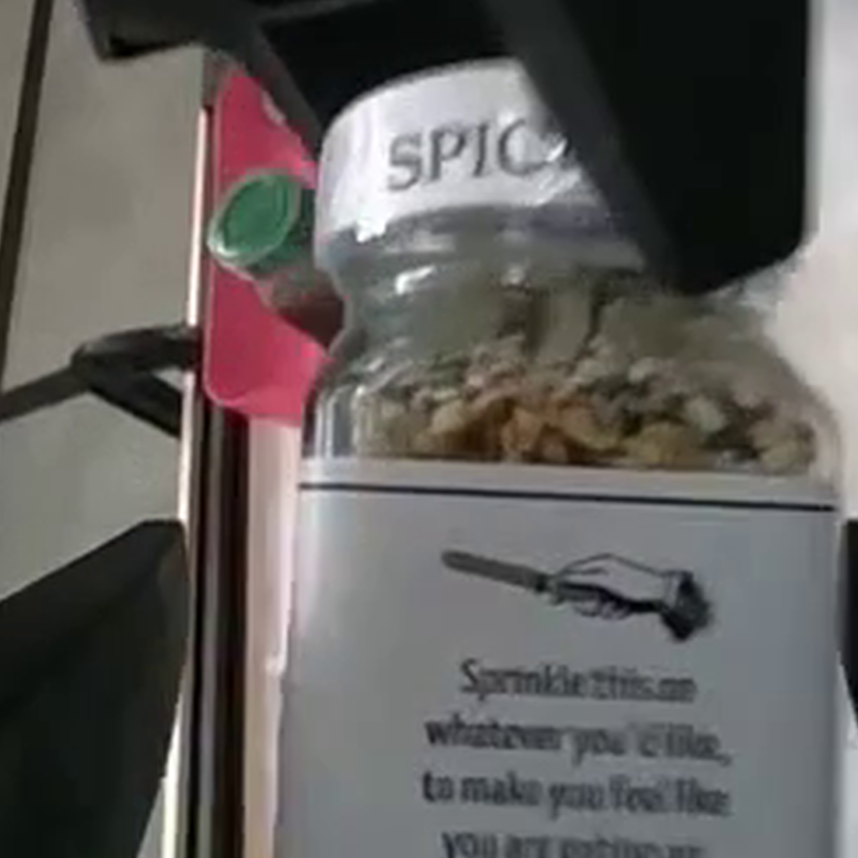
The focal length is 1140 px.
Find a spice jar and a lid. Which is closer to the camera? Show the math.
Spice jar: at (565, 740), depth: about 8.2 cm
Lid: at (260, 225), depth: about 43.4 cm
Depths: 8.2 < 43.4
Answer: spice jar
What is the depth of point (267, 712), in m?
0.477
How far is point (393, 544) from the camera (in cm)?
8.3
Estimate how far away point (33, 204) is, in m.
2.363
